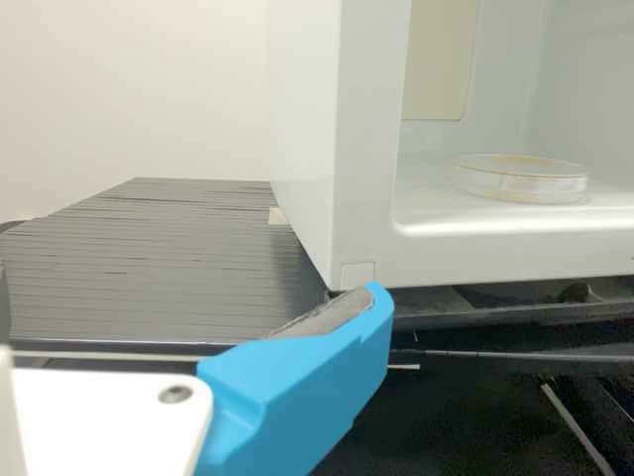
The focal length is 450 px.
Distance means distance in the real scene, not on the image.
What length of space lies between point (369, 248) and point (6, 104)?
0.798 metres

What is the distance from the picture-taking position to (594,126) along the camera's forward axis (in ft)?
1.373

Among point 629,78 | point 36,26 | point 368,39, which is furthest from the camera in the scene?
point 36,26

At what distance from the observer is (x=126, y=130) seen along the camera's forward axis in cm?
77.1

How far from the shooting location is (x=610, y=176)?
400 mm

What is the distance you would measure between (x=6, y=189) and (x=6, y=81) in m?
0.187

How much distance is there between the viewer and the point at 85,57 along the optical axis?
0.735m

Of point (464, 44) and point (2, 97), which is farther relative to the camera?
point (2, 97)

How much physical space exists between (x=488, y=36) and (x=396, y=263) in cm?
34.2

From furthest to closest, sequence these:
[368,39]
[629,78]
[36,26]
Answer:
[36,26], [629,78], [368,39]

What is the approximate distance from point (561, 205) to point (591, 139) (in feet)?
0.607

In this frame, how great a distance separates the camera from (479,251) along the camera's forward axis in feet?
0.787

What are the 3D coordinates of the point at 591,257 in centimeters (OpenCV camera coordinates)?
(15.3, 1.1, 25.0)

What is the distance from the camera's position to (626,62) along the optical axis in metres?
0.384

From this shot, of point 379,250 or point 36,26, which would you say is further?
point 36,26

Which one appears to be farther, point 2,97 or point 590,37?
point 2,97

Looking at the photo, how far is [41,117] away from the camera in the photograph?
76.5 centimetres

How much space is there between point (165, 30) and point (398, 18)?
63.3cm

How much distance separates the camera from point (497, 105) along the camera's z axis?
48.5cm

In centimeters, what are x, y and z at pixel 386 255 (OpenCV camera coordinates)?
(3.7, 0.9, 23.5)

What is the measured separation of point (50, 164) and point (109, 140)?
0.117 meters

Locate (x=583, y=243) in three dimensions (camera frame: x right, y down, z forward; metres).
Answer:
(0.146, 0.003, 0.246)

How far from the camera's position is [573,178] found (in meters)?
0.290
